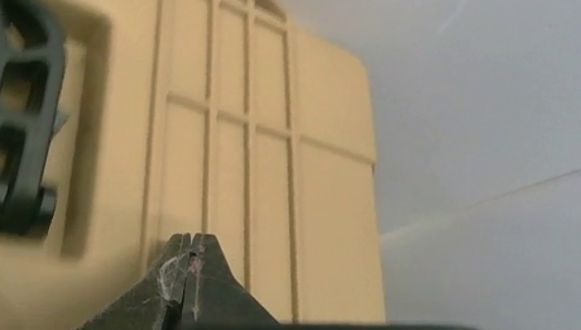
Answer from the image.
Input: how far away is the point at x=66, y=183 from the camera in this shot
Measure in centimetres. No need to be exact.
Output: 15cm.
Input: how far is the point at x=200, y=250 from the point at x=430, y=329 in real life
Measure in centimetres. No need to be exact.
Output: 10cm.
Input: how far away is the point at x=430, y=329 from the camera in this shot
Measure in centimetres. No need to be exact.
Output: 4cm.
Input: How far apart are the point at x=166, y=232 and the point at x=292, y=287 in real space, point to point in centimetres? No need to be exact.
Output: 5cm.
Input: If you measured from the camera, how much farther would the point at x=551, y=142 be than the point at x=292, y=287 in centimetres? No need to be exact.
Output: 17cm.
Input: Which one is closer up, the point at x=166, y=232 or the point at x=200, y=250?
Output: The point at x=200, y=250.
Input: What is the depth value of the point at x=131, y=165 in centimetres? No need to be exact.
Output: 16cm.
